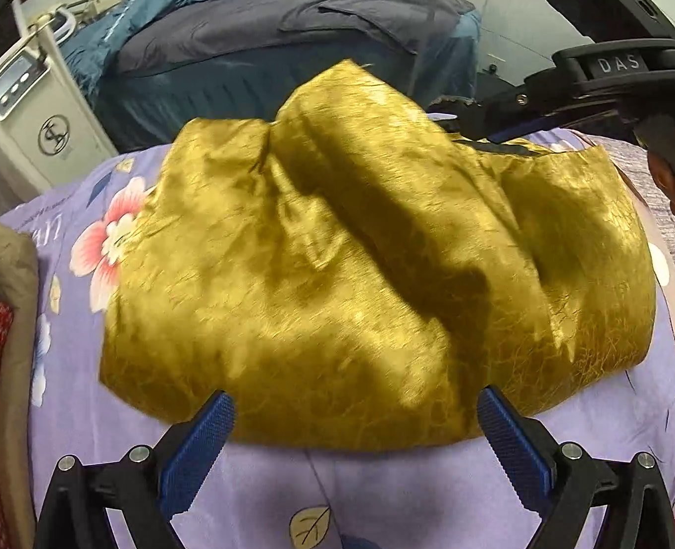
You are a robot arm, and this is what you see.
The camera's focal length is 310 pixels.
Which lies at the greater depth: the purple floral bedsheet located at 357,504 or the spot at 506,435? Answer in a sentence. -> The purple floral bedsheet located at 357,504 is the farther one.
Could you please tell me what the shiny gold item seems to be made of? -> Shiny fabric
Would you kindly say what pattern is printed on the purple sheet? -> Flowers and leaves
Depth to the spot at 432,516, please. Tell me briefly. -> 163 mm from the camera.
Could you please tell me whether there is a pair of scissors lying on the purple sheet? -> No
